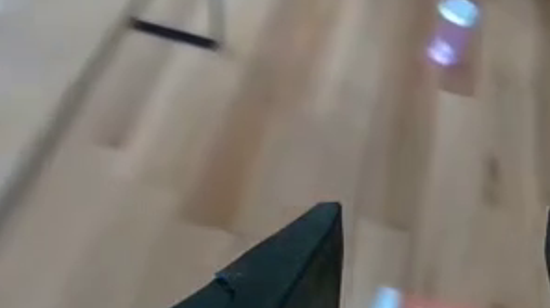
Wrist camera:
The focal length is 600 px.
Q1. The spot at pixel 54,264 is less than 200 mm from camera, true? Return a boolean.
A1. False

Q2. In terms of depth, which comes first from the camera: the spot at pixel 478,216 or the spot at pixel 136,6?
A2. spot at pixel 136,6

Q3. The spot at pixel 134,4 and the spot at pixel 158,162: which of them is farther from the lens?
A3. spot at pixel 158,162

Q4. Camera-to-spot at pixel 101,82 range, in mm? Roughly is fine. Number only.
A4. 501

Q5. What's the depth to the spot at pixel 478,164, in mm? Roughly is fine. Number only.
A5. 464

Q6. How far do you reckon the spot at pixel 478,216 is from the spot at pixel 54,264, in mm? Roughly is fine. Number only.
A6. 289

Q7. From the spot at pixel 134,4, how far is the spot at pixel 101,82, in mm? Roughly is fine. Number only.
A7. 170

